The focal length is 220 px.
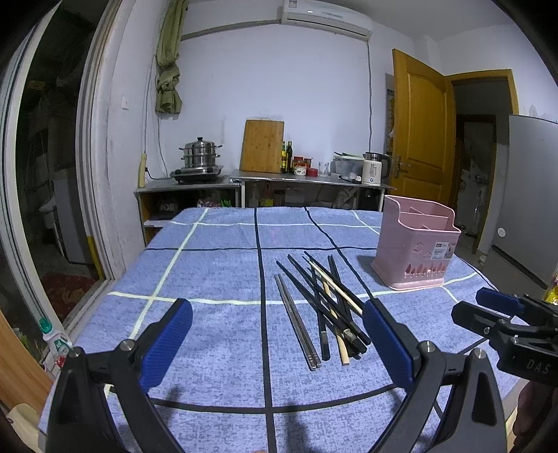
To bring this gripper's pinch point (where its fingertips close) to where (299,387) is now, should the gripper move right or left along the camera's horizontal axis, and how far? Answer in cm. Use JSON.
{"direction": "right", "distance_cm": 2.2}

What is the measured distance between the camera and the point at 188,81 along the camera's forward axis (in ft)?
4.362

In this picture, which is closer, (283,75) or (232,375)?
(232,375)

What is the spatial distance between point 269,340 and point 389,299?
19.5cm

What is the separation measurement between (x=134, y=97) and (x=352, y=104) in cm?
173.1

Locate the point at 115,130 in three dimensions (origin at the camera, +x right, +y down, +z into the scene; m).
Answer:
(-0.924, -0.630, 0.860)

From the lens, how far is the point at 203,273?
339 millimetres

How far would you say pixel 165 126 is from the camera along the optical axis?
146.0 centimetres

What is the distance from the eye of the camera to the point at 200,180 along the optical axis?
1286mm

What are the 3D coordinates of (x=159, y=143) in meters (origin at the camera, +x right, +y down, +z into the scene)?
(-0.959, -0.798, 1.457)

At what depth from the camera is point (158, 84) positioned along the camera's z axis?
1161mm

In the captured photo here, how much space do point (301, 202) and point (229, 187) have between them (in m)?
0.660

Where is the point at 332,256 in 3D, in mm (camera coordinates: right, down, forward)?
(112, 34, 413)

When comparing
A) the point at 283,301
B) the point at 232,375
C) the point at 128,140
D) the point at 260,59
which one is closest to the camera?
the point at 232,375

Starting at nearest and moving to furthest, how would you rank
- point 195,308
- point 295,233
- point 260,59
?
1. point 195,308
2. point 295,233
3. point 260,59

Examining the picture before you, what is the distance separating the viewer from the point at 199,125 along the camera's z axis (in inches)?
59.61

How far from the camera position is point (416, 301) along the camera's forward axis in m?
0.278

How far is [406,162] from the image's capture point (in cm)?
142.2

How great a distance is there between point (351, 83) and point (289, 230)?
1769mm

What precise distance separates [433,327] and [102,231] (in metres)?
1.453

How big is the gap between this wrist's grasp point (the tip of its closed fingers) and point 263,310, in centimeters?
15.3

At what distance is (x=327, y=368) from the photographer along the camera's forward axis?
0.620 ft

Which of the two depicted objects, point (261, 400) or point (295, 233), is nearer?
point (261, 400)

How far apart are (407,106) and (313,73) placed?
0.837 metres

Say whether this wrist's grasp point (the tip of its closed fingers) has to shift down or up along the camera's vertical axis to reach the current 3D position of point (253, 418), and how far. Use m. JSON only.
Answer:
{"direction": "down", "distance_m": 0.118}

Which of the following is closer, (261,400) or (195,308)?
(261,400)

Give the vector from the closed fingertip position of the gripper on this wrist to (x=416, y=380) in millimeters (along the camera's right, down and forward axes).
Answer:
(45, 10, -84)
